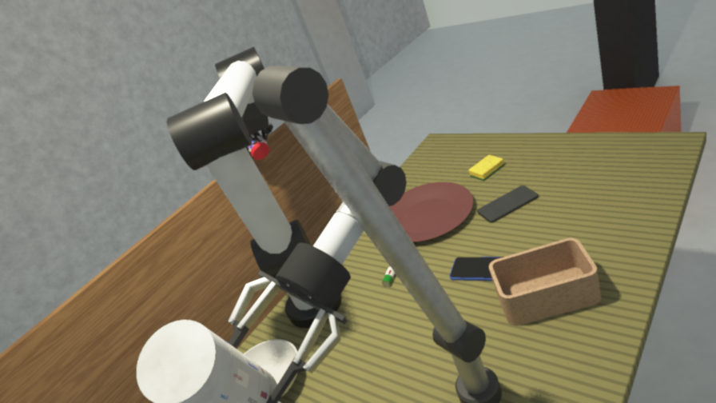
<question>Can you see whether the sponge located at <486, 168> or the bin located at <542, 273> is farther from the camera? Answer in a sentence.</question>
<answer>It's the sponge.</answer>
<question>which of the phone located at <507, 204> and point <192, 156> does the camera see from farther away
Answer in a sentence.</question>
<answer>The phone located at <507, 204> is farther.</answer>
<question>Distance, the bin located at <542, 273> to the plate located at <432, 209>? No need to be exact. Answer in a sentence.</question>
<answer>I'd say 0.4 metres.</answer>
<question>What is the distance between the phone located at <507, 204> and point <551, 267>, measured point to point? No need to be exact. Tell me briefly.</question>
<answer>Looks like 0.3 metres.</answer>
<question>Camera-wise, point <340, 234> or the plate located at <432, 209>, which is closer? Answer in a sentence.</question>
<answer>Point <340, 234> sits closer.</answer>
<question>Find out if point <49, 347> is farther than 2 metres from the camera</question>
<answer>no</answer>
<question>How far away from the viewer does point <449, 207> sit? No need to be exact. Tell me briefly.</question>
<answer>Approximately 1.4 metres.</answer>
